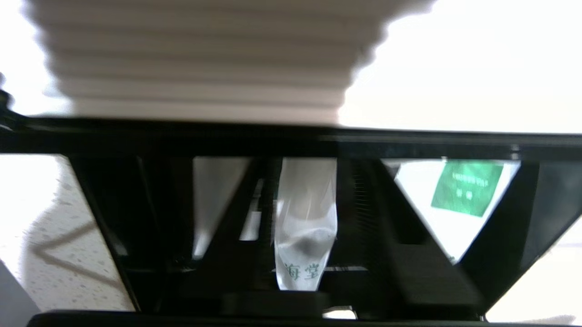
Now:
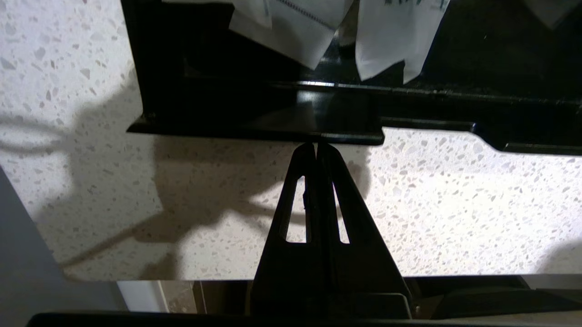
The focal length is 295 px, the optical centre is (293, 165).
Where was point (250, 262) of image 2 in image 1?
out of view
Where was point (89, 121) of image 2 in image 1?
[103, 284]
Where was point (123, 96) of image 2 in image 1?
hidden
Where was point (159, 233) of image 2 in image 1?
out of view
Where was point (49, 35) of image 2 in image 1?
[77, 248]
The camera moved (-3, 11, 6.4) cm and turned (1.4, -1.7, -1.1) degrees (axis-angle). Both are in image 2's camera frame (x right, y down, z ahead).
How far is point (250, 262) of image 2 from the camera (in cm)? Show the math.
Same point in image 1: out of view, so can't triangulate
Depth by eye ≈ 20.6 cm
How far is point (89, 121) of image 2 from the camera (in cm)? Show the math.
Same point in image 1: (103, 284)
Lens distortion: small
With the camera's turn undone = (103, 284) rotated by (-1.4, 1.7, 1.1) degrees = (111, 287)
Shift in y = 287 - 121 = 166 px
Pixels from centre = 287 - 165 = 122 px
Depth = (focal length × move down - pixels from centre × move ahead) / shift = (295 × 11 - 122 × 6.4) / 166 = (3245 - 780.8) / 166 = 2464.2 / 166 = 14.8 cm
